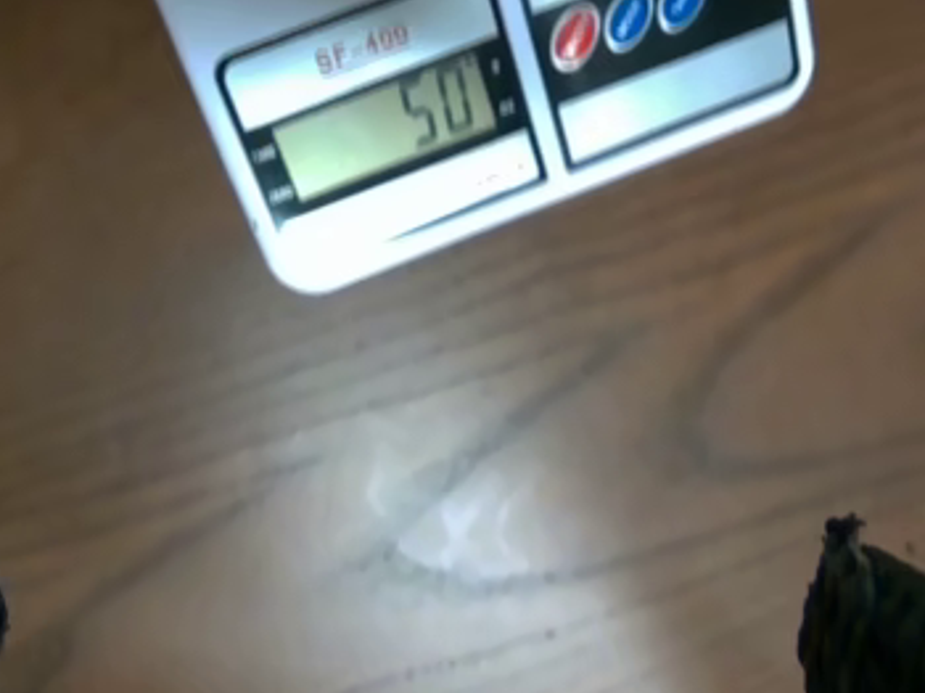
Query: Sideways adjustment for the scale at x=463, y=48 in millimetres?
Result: 14mm right.
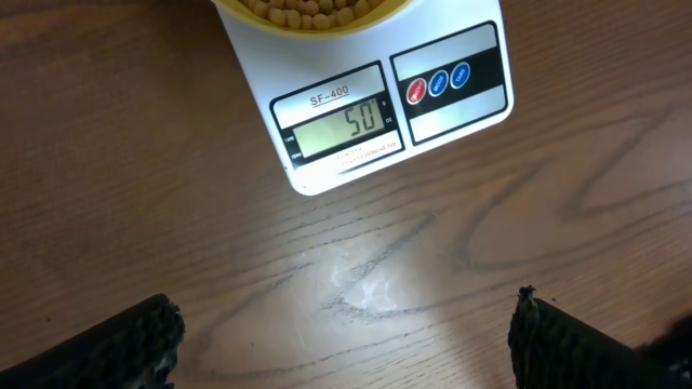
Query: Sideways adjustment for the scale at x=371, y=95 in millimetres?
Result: 14mm right.
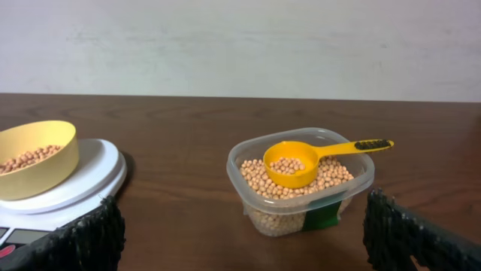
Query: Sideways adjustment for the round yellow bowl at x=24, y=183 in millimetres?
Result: 229mm left.
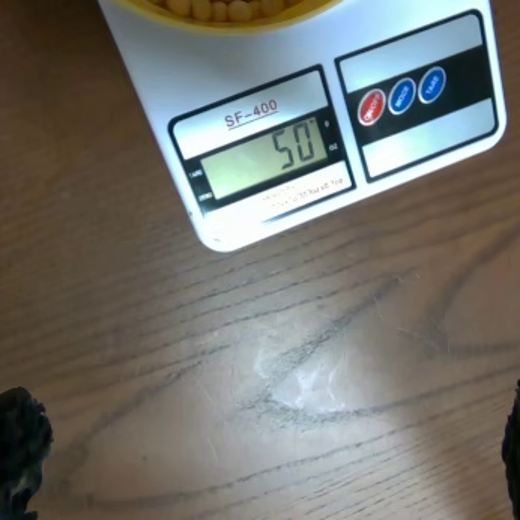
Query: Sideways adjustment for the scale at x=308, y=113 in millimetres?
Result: 13mm right.
